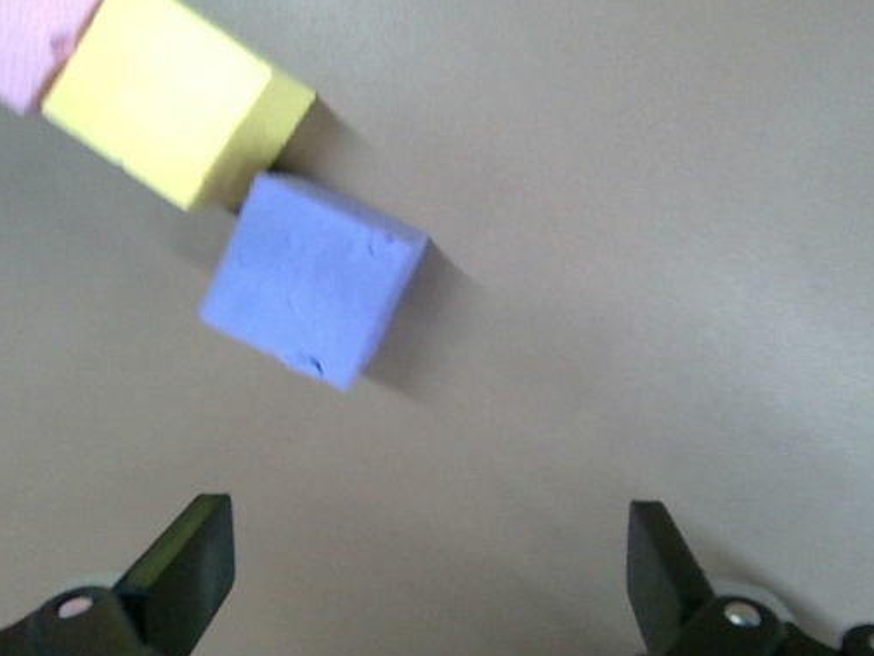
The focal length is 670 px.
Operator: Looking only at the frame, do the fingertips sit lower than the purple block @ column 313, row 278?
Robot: Yes.
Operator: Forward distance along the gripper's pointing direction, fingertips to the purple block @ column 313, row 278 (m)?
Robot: About 0.087 m, forward only.
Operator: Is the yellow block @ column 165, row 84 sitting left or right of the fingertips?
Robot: Left, I think.
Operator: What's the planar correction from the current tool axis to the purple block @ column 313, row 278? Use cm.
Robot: You'd move 4.9 cm to the left and 5.6 cm up.
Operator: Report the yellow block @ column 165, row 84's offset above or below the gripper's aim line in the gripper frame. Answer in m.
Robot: The TCP, moving up or down in the gripper frame to center on the yellow block @ column 165, row 84, needs to go 0.125 m up.
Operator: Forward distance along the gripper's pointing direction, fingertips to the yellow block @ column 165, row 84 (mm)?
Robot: About 83 mm, forward only.
